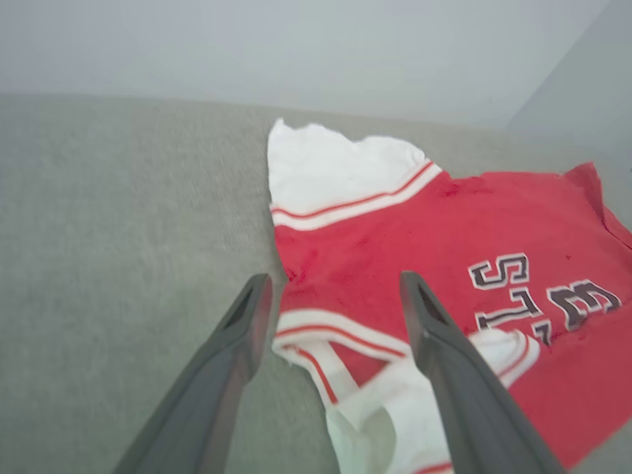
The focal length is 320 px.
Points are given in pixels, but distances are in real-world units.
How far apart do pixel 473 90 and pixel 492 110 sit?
8.8 cm

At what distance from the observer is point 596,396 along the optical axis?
0.737 feet

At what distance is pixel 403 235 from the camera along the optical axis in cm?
25.8

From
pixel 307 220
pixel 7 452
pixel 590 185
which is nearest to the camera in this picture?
pixel 7 452

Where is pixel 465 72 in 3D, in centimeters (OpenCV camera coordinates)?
(25.6, -28.4, 52.3)

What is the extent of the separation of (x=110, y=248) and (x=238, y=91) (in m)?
0.32

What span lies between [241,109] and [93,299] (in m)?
0.21

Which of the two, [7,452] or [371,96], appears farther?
[371,96]

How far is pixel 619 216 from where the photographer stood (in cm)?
36.9

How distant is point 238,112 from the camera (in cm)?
31.9

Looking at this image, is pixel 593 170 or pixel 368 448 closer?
pixel 368 448

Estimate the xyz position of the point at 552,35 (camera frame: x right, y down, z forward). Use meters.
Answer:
(0.405, -0.347, 0.501)

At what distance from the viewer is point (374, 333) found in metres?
0.21

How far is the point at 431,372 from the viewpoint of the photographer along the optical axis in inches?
3.07

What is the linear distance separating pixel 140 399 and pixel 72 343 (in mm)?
49

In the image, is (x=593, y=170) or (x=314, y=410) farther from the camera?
(x=593, y=170)

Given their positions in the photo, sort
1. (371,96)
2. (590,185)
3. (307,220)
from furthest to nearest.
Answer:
(371,96) → (590,185) → (307,220)

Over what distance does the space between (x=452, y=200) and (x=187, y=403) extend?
0.29 m

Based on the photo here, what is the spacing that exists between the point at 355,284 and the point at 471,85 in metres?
0.51

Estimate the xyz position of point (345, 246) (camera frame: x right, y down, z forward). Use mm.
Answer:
(22, 7, 238)

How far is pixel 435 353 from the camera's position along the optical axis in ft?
0.25

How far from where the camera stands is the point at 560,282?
272mm

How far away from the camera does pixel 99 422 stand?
0.16 m
